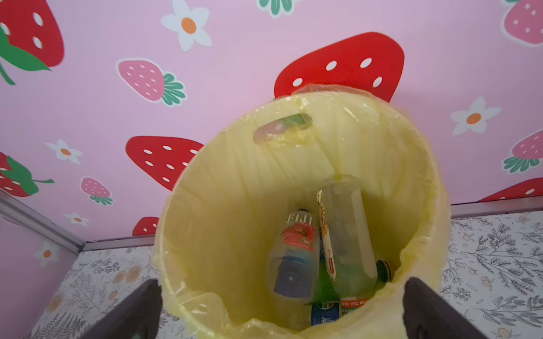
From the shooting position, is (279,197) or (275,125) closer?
(275,125)

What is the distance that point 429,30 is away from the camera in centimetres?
27.4

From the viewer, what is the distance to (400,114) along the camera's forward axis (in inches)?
9.19

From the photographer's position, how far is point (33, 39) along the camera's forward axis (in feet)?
1.146

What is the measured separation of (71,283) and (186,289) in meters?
0.683

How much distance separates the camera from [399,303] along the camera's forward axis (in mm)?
152

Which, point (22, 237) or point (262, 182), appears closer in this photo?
point (262, 182)

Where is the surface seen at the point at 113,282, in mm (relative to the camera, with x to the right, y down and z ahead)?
(-378, 252, 634)

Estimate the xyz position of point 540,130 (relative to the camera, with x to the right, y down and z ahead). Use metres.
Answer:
(0.398, -0.054, 0.347)

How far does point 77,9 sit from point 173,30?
0.119m

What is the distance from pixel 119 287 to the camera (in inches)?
24.37

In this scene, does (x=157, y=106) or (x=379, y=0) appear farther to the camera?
(x=157, y=106)

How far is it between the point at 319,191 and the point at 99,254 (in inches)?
25.51

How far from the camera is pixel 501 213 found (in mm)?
435

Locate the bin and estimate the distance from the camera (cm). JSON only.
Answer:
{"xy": [201, 205], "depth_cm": 31.4}

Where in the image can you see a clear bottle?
[344,236]

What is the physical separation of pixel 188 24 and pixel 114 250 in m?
0.628

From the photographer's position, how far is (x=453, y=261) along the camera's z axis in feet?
1.339

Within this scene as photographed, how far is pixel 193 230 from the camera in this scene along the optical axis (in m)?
0.293

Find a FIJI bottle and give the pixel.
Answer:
(294,255)
